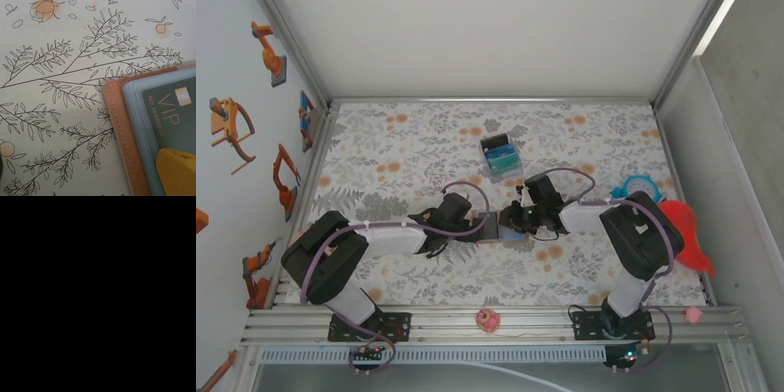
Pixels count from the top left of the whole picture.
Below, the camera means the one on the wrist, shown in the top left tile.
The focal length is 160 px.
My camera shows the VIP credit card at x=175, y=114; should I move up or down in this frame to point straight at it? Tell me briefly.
Move the hand up.

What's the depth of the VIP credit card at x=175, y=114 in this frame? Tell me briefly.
The depth is 10.0 cm.

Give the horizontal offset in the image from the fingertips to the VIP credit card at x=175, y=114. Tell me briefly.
Looks like 6.1 cm to the right.

